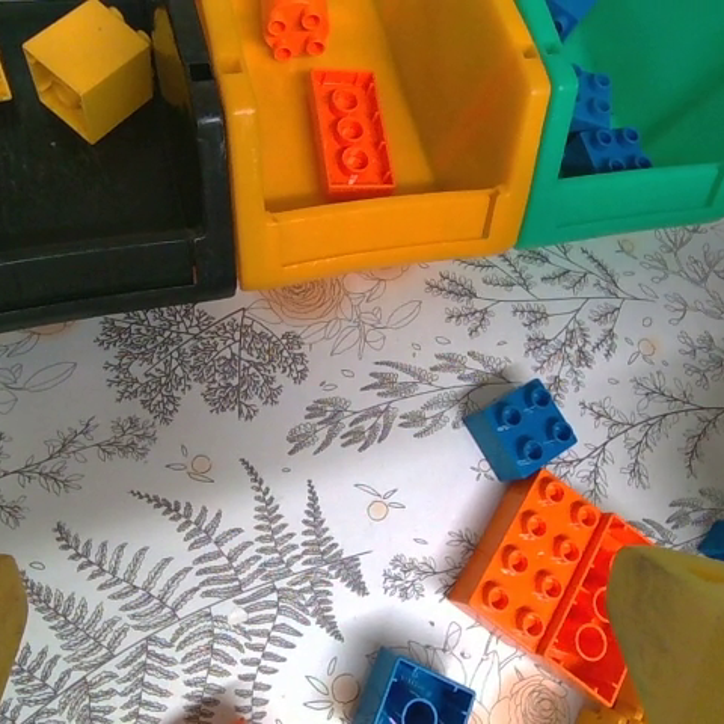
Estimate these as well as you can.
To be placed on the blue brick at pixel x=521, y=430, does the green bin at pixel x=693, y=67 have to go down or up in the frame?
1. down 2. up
1.
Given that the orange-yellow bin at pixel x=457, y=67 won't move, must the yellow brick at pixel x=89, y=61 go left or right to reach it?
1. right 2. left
1.
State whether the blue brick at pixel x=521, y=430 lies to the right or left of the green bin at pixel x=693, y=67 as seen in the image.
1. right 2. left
2.
